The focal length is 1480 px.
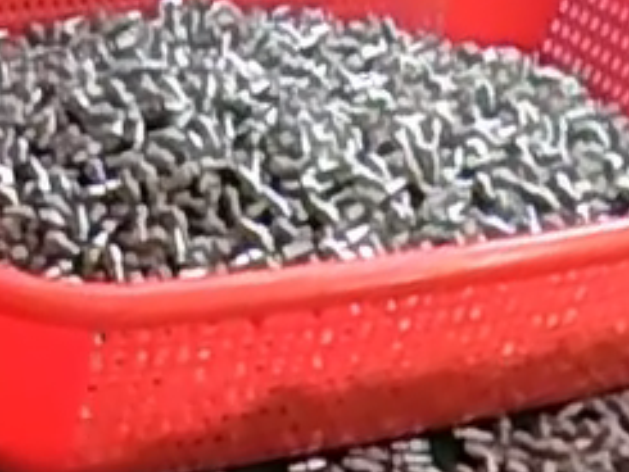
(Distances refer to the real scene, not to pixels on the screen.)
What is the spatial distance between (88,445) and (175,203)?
75 millimetres

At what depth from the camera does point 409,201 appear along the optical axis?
1.322 ft

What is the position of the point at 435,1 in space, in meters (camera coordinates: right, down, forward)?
(0.042, -0.083, 0.534)

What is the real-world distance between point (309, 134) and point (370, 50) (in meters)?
0.094

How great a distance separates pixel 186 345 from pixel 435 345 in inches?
2.72

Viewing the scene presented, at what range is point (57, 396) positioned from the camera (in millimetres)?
306

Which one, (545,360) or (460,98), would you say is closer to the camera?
(545,360)

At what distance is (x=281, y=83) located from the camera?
1.375 feet

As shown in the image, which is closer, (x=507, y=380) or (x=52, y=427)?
(x=52, y=427)

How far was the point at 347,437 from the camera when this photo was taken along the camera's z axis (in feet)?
1.194

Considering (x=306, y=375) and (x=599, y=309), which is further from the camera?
(x=599, y=309)

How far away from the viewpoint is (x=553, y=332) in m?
0.373

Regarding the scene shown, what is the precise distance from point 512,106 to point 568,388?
0.358 ft

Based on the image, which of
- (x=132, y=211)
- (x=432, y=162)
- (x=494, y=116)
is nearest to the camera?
(x=132, y=211)

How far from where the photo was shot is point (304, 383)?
0.341m

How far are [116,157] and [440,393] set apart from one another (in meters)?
0.100

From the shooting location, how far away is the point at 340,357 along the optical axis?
1.114 feet

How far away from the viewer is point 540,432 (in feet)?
1.273

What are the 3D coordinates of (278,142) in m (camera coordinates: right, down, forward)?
(-0.010, -0.025, 0.392)

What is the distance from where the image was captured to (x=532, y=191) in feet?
1.398

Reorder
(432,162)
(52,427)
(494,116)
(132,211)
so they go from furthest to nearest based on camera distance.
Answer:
(494,116) → (432,162) → (132,211) → (52,427)

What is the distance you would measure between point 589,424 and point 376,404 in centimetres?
6.5

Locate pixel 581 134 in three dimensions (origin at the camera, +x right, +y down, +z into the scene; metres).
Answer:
(0.080, -0.031, 0.474)
